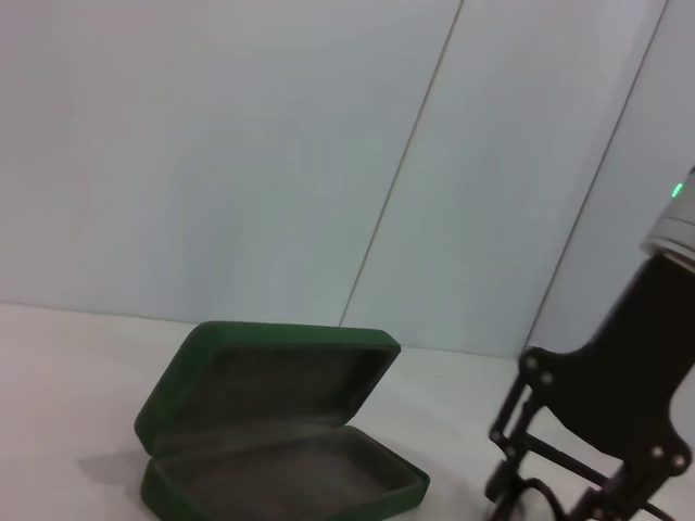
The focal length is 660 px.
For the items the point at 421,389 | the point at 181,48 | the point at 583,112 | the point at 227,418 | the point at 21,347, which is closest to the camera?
the point at 227,418

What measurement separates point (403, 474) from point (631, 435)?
125 millimetres

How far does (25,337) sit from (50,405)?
0.09 metres

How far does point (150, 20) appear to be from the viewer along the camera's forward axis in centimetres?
44.4

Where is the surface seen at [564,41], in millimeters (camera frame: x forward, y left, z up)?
(756, -253, 252)

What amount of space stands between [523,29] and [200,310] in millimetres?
448

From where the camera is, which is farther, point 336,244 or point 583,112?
point 583,112

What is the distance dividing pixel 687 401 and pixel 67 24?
2.506ft

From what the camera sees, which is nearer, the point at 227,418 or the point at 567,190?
the point at 227,418

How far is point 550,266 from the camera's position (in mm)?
912

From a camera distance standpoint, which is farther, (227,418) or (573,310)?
(573,310)

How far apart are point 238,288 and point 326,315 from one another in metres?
0.12

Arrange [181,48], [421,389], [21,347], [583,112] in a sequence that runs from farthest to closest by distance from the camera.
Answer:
[583,112] > [421,389] > [181,48] > [21,347]

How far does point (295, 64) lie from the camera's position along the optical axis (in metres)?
0.53

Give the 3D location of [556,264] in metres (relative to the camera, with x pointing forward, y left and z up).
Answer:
(0.922, -0.300, -0.001)

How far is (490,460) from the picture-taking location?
48.8 cm

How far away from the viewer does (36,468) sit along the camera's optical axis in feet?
0.92

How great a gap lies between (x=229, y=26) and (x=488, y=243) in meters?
0.43

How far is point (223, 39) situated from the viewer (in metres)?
0.48

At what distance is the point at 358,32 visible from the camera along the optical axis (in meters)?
0.56

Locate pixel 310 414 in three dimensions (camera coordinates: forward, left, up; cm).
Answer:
(38.1, 1.7, -8.7)

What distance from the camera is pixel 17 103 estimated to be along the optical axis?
1.346ft

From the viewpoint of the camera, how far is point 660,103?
2.822 ft
